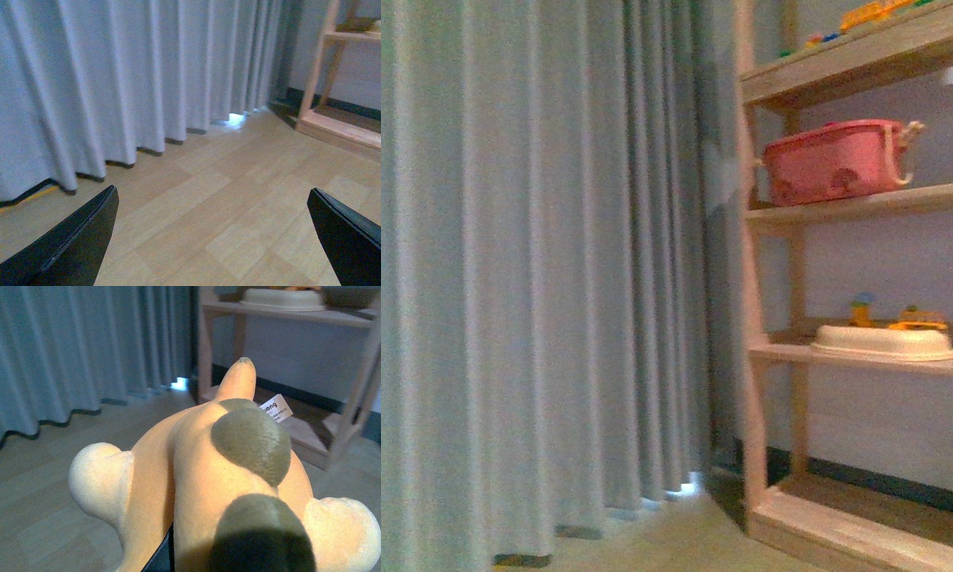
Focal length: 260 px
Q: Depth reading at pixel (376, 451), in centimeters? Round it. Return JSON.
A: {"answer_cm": 92}
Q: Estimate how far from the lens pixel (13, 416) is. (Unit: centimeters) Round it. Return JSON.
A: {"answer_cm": 100}
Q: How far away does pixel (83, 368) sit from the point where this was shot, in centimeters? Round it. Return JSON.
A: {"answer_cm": 102}
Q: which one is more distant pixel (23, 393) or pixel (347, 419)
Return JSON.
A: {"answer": "pixel (23, 393)"}
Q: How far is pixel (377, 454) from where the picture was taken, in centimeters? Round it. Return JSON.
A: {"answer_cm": 90}
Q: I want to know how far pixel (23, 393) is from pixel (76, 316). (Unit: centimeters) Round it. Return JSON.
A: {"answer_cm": 36}
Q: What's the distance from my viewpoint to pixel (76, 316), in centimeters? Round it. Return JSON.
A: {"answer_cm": 92}
